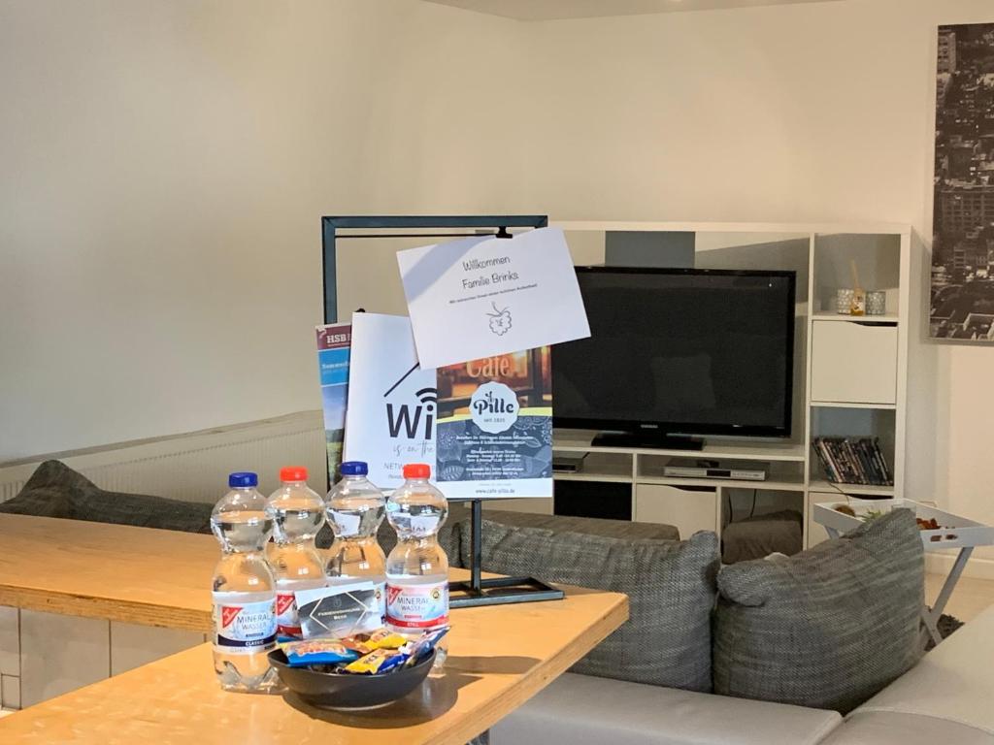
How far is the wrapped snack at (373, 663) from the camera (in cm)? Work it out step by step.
Edges: (347, 672), (407, 653)
Real span ≈ 6.3 cm
Span in pixels = sqrt((407 - 347)^2 + (672 - 653)^2) = 63 px
Focal length ≈ 1210 px
Distance = focal length * real span / span in pixels = 1210 * 6.3 / 63 = 121.0 cm
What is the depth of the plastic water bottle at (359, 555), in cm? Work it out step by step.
Edges: (359, 461), (361, 630)
Real span ≈ 19.6 cm
Span in pixels = sqrt((361 - 359)^2 + (630 - 461)^2) = 169 px
Distance = focal length * real span / span in pixels = 1210 * 19.6 / 169 = 140.3 cm
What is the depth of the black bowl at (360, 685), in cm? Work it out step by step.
Edges: (269, 661), (434, 662)
Real span ≈ 16.2 cm
Span in pixels = sqrt((434 - 269)^2 + (662 - 661)^2) = 165 px
Distance = focal length * real span / span in pixels = 1210 * 16.2 / 165 = 118.8 cm
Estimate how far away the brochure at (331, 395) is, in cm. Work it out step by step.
Edges: (333, 323), (333, 484)
Real span ≈ 21.6 cm
Span in pixels = 484 - 323 = 161 px
Distance = focal length * real span / span in pixels = 1210 * 21.6 / 161 = 162.3 cm
